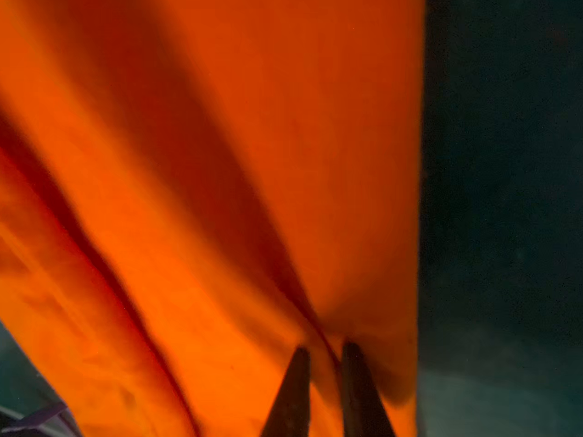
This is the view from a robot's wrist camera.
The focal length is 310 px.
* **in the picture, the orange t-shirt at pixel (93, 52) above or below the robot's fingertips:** Above.
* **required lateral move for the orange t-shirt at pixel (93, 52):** Left.
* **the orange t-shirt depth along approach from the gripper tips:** 7 mm.
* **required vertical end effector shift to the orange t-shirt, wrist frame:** 84 mm up.
